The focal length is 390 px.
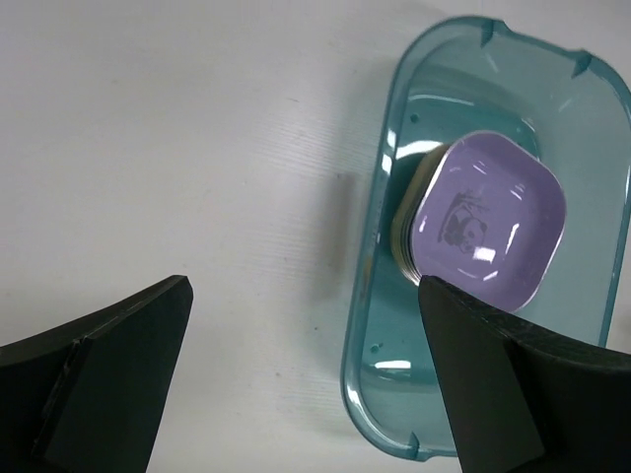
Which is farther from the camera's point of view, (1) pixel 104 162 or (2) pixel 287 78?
(2) pixel 287 78

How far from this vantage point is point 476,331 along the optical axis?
0.322ft

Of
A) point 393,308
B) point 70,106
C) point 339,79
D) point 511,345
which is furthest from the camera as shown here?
point 393,308

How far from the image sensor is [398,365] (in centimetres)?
39.6

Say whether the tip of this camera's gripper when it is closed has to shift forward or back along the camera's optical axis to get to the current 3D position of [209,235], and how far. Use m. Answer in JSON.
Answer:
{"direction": "forward", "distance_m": 0.195}

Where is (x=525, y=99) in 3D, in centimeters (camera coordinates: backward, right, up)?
(-39.0, 21.2, 14.6)

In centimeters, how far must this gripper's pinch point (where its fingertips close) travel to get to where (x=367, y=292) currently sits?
16.6

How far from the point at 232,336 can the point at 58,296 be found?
0.483 ft

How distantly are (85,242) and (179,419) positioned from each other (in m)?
0.177

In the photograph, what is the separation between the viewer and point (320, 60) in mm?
361

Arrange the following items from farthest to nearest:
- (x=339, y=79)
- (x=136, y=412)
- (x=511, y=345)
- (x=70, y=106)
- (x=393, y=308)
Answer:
(x=393, y=308) → (x=339, y=79) → (x=70, y=106) → (x=136, y=412) → (x=511, y=345)

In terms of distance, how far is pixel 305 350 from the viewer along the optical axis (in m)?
0.372

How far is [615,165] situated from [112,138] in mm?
456

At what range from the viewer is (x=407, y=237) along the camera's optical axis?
322mm

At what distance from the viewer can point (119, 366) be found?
9.8cm

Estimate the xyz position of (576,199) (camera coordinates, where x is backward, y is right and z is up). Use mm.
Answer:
(-391, 264, 44)

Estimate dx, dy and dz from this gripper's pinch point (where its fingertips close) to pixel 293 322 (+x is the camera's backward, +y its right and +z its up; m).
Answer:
(-0.218, -0.018, -0.061)

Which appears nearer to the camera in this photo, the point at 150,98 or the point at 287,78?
the point at 150,98

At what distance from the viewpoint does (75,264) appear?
320 mm

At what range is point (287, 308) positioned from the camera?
365 mm

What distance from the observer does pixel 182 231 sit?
0.339 metres

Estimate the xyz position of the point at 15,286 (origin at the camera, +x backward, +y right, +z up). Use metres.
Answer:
(-0.309, -0.246, -0.036)

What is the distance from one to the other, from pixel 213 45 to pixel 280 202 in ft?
0.490

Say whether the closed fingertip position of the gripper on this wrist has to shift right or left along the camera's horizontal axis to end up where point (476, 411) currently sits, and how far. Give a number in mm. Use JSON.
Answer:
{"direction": "right", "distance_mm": 47}

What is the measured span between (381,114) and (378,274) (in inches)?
6.18
